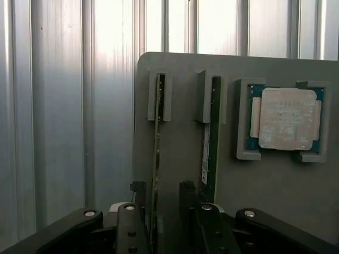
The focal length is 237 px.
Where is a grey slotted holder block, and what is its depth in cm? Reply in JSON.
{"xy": [189, 164], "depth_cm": 17.8}
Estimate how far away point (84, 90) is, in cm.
18.6
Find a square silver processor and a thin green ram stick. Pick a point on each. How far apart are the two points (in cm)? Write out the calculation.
Square silver processor: at (287, 119), depth ~ 16.3 cm
Thin green ram stick: at (156, 146), depth ~ 16.8 cm
Gap in the image plane ~ 9.3 cm
Depth gap = 16.8 - 16.3 = 0.5 cm
Straight-line distance = sqrt(gap in the image plane**2 + depth gap**2) = sqrt(9.3**2 + 0.5**2) = 9.3 cm
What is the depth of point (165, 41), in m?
0.183
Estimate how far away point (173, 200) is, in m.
0.180
